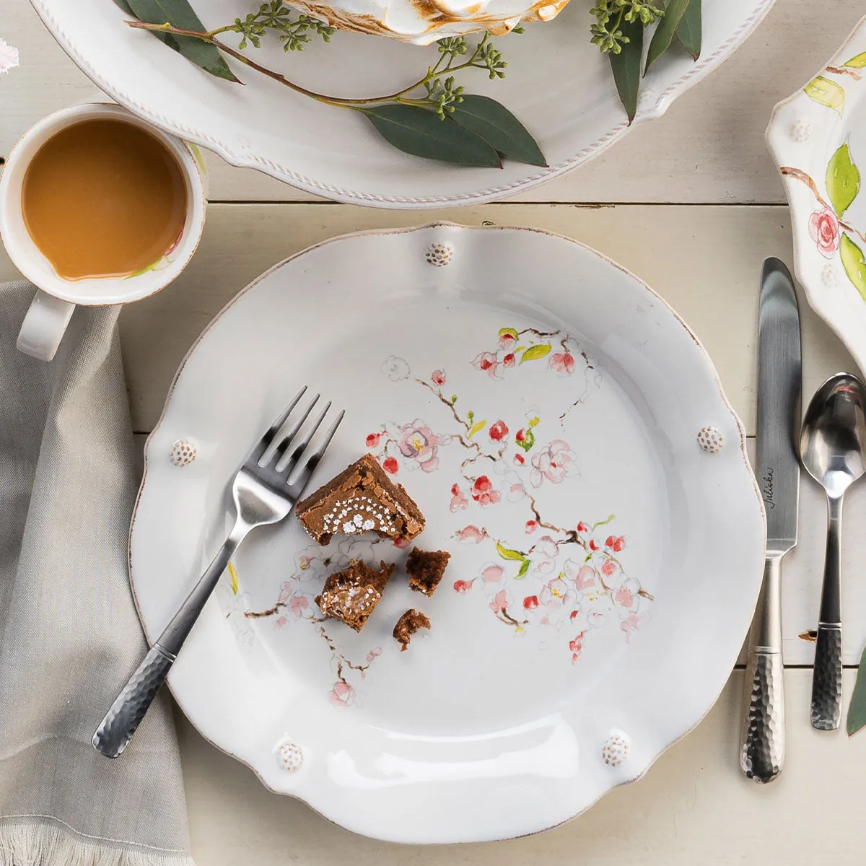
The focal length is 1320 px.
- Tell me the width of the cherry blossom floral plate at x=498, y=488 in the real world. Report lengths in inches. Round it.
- 11 inches
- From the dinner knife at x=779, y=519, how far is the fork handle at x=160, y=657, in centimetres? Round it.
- 29 centimetres
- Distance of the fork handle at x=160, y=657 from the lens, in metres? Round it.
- 0.59 metres
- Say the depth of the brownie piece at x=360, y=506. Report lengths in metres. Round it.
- 0.59 metres
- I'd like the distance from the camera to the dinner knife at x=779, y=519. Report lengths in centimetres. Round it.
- 61 centimetres
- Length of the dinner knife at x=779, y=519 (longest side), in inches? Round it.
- 9 inches
